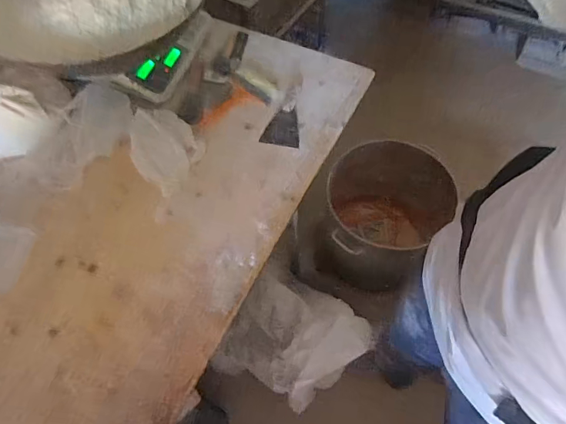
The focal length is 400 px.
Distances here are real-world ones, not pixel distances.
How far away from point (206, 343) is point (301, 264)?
80.5cm

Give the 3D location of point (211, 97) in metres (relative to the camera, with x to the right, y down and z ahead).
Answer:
(-0.173, -0.279, 0.984)

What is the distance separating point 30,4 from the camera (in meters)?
0.860

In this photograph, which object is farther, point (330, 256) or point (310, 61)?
point (330, 256)

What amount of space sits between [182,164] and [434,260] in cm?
56.6

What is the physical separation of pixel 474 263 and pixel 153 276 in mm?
577

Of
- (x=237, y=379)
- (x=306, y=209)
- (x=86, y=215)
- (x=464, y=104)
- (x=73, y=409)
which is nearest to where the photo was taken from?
(x=73, y=409)

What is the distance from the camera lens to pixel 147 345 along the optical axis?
0.714m

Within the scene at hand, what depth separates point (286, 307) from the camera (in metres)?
1.037

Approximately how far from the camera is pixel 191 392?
67.5cm

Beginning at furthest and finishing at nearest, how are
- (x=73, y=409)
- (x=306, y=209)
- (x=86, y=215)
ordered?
(x=306, y=209) > (x=86, y=215) > (x=73, y=409)

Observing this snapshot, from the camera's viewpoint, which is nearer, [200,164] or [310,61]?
[200,164]

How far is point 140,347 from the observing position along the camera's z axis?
0.713 meters

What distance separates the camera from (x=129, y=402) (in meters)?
0.669

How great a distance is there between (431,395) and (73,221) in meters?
1.048

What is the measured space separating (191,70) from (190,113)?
0.418 ft

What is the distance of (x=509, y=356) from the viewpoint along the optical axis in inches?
13.60

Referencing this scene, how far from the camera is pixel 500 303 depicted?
1.156 ft

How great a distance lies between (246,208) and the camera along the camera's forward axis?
0.830 meters

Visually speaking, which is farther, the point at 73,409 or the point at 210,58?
the point at 210,58

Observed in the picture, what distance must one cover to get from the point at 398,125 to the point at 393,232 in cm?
72.3

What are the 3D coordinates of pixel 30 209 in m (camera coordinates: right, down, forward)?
(-0.508, -0.004, 0.833)

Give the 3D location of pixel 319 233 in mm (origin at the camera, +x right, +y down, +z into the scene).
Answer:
(138, 80, 1501)
